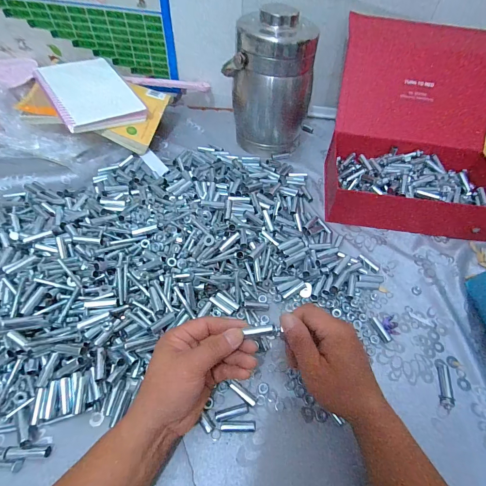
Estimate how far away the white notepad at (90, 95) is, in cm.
58.1
